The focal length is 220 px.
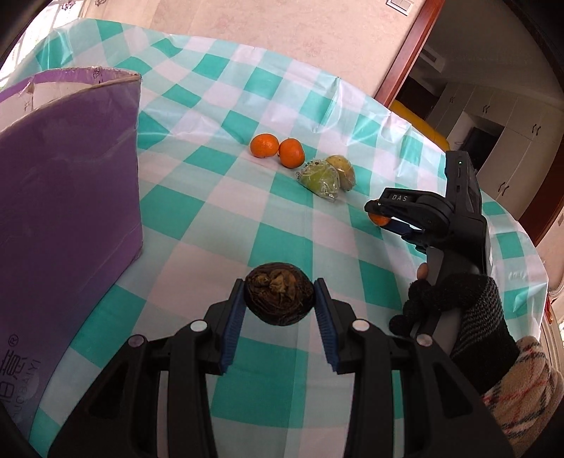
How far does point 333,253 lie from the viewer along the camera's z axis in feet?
0.724

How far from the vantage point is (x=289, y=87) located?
0.343 metres

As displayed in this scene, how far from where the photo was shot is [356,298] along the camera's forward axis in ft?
0.611

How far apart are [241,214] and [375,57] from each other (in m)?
0.759

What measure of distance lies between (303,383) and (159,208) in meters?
0.181

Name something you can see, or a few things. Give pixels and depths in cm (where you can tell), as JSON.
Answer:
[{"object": "orange", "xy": [379, 220], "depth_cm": 27.6}, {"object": "purple box", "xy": [67, 183]}]

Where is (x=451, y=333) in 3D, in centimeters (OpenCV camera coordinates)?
(13.2, 7.9, 11.6)

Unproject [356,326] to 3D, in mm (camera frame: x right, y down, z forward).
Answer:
(30, 38, 77)

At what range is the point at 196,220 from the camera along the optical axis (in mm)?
181

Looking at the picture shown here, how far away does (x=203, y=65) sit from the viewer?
31.0cm

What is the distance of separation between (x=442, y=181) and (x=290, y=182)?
36.8 centimetres

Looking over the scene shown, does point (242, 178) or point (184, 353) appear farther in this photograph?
point (242, 178)

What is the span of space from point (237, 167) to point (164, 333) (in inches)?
8.58

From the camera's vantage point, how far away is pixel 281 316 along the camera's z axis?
105 mm

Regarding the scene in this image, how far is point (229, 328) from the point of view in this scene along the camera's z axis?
0.082 meters

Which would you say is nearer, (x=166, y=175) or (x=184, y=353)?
(x=184, y=353)

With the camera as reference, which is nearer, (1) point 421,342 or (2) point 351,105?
(1) point 421,342

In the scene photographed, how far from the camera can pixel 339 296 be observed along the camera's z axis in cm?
18.1
